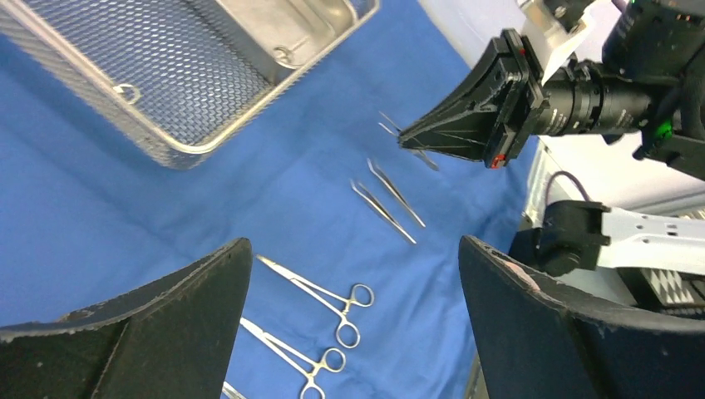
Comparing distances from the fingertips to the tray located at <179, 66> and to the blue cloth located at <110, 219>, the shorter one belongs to the blue cloth.
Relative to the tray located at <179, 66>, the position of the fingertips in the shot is lower.
